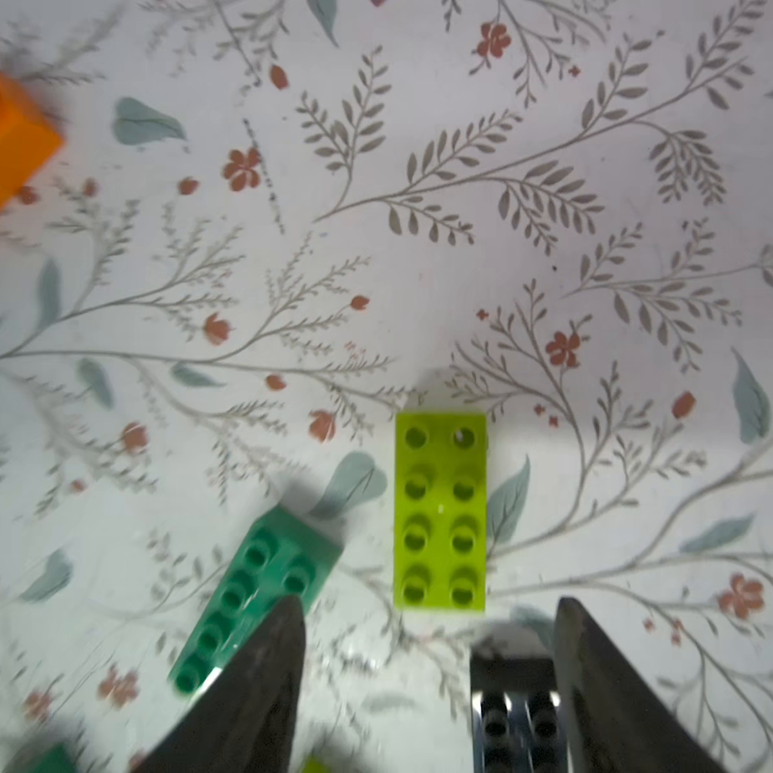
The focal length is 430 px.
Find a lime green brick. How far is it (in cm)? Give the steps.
Pixel: (440, 441)
Opposite edges: (394, 511), (485, 512)
Span in the image = √((485 − 394)² + (512 − 511)²) = 91 px
True span ≈ 3.1 cm
Distance from the camera = focal length × true span ÷ span in the image = 430 × 3.1 ÷ 91 = 14.6 cm
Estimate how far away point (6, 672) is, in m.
0.18
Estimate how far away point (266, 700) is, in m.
0.07
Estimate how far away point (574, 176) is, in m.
0.17
